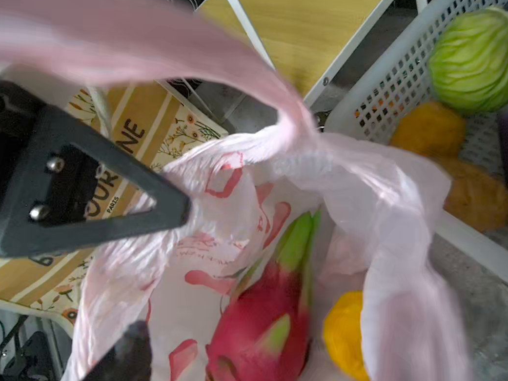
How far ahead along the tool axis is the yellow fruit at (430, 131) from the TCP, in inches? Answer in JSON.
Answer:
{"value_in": 9.6}
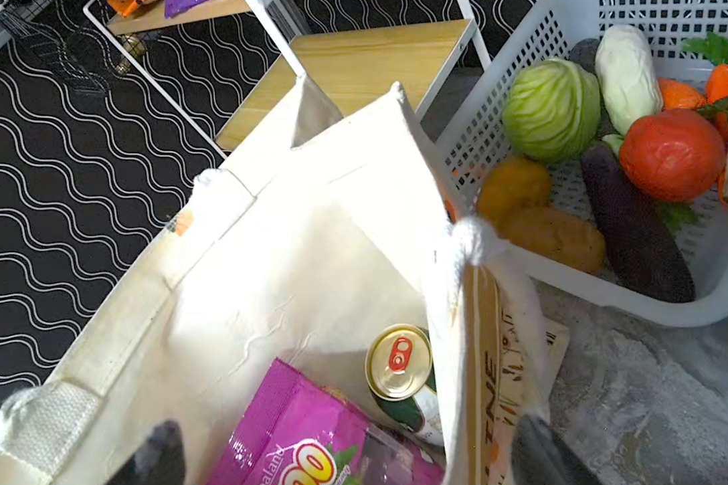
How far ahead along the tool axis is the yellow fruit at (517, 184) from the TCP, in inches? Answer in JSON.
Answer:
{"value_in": 13.1}
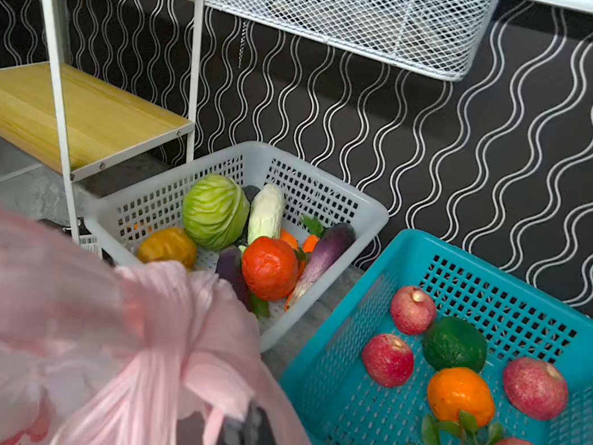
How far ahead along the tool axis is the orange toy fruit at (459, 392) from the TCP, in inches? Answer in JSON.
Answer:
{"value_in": 8.2}
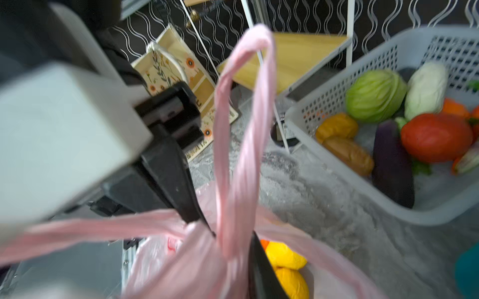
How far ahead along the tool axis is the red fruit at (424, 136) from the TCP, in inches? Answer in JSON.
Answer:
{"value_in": 6.5}
